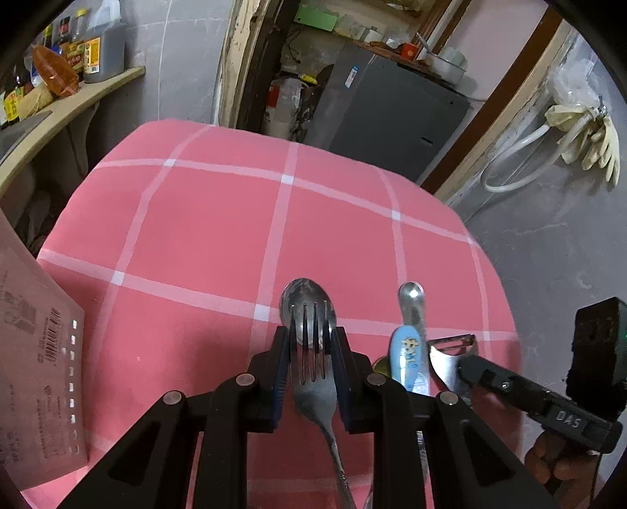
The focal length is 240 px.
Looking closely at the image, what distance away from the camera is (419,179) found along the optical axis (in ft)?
3.431

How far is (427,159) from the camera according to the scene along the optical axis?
94.1 centimetres

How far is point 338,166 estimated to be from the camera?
8.83 inches

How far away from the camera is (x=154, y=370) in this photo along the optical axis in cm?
10.8

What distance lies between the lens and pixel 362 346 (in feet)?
0.489

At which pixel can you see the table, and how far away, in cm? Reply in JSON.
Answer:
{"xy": [195, 219], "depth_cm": 15.3}

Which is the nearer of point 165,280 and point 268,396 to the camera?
point 268,396

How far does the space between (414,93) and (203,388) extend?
103.5 cm

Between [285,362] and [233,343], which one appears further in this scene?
[233,343]

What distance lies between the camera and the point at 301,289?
14.2 cm

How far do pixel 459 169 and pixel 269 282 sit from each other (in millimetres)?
746

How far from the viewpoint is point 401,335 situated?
0.148m

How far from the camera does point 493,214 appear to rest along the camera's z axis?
1.958ft

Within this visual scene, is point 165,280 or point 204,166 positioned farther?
point 204,166

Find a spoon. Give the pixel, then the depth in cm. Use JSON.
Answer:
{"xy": [308, 297], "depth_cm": 13.9}

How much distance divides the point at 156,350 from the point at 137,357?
1.4 cm

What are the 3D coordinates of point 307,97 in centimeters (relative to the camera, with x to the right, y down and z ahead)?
(-1.2, -105.6, 117.7)

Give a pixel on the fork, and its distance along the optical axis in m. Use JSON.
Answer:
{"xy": [314, 376], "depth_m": 0.120}

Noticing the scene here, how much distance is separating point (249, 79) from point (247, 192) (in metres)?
0.548

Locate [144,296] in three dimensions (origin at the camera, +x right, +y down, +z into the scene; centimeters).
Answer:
(-10.3, 1.5, 12.5)
